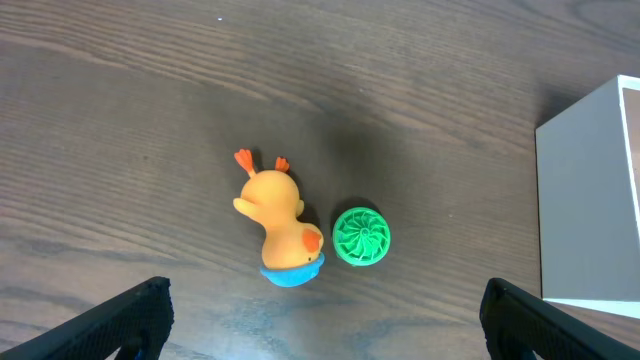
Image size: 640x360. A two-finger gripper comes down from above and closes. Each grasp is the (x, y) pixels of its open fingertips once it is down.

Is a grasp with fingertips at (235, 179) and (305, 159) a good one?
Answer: No

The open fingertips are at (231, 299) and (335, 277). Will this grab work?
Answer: No

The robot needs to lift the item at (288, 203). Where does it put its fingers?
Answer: [[250, 245], [312, 210]]

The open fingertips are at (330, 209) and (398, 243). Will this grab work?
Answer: Yes

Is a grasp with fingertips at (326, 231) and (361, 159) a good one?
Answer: No

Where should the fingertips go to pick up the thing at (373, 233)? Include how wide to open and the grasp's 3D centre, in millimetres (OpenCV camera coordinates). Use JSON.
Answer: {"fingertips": [[334, 208], [383, 269]], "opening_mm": 73, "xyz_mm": [34, 54, 305]}

